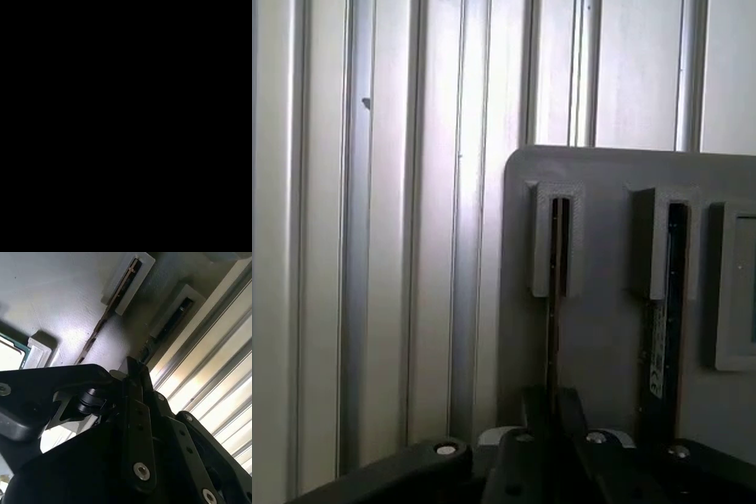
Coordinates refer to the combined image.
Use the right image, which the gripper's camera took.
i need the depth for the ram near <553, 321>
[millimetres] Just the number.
155
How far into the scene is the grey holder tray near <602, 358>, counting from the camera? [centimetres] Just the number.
16.6
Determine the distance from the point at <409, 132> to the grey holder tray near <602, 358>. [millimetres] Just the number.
104
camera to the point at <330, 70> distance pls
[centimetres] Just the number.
16.9
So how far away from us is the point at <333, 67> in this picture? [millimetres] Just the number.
168
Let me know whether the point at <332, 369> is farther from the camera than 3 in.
Yes
